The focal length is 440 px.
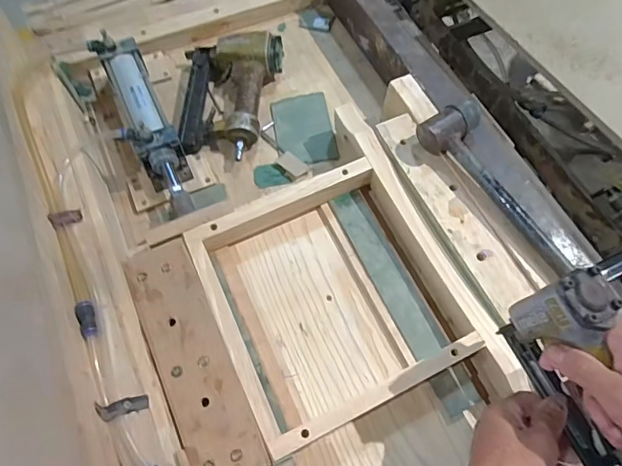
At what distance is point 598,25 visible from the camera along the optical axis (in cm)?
66.6

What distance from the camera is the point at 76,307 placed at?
48.3 cm

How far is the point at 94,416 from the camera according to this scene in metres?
0.43

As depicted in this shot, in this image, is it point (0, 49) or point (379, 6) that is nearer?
point (0, 49)

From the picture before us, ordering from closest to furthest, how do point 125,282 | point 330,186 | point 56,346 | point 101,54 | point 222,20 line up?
point 56,346 → point 125,282 → point 330,186 → point 101,54 → point 222,20

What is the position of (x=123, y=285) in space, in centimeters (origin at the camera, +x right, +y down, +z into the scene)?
(-22.0, 6.2, 51.8)

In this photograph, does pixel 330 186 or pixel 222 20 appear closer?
pixel 330 186

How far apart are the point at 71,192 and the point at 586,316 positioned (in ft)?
1.88

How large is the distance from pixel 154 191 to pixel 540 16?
0.65 meters

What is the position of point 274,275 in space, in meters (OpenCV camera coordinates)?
(-0.050, 0.058, 0.598)

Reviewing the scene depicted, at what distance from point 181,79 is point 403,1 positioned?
0.46 m

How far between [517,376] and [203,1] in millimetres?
844

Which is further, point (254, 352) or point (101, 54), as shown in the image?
point (101, 54)

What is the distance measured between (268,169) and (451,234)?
0.946ft

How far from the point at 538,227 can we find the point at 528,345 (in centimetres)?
16.1

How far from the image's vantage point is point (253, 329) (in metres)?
0.56

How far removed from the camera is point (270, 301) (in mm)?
582

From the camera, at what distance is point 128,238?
2.045 feet

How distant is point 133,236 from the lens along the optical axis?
628 millimetres

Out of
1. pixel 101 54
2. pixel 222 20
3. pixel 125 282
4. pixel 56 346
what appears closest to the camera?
pixel 56 346

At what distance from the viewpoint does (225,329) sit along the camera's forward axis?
20.30 inches

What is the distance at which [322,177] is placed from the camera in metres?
0.60

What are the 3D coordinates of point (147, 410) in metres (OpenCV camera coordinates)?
(-0.171, 0.185, 0.459)
